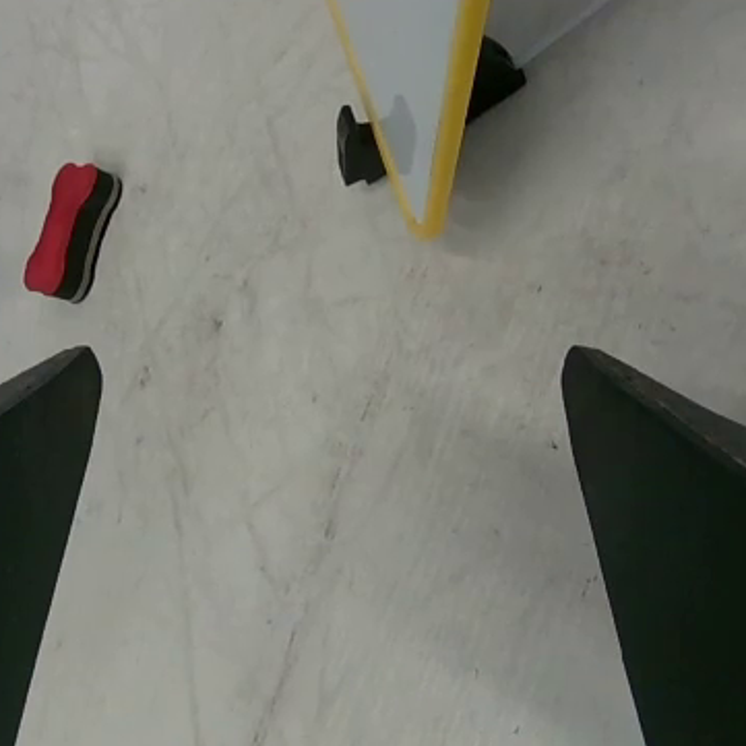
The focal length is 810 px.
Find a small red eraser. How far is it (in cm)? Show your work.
Location: (87, 193)
Opposite edges: (51, 297), (94, 168)
Size in pixels = √((94 - 51)² + (297 - 168)²) = 136 px
Actual size ≈ 7.0 cm
Depth = focal length × actual size / size in pixels = 810 × 7.0 / 136 = 41.7 cm
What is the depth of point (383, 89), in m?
0.267
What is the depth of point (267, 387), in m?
0.323
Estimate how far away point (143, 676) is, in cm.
32.3
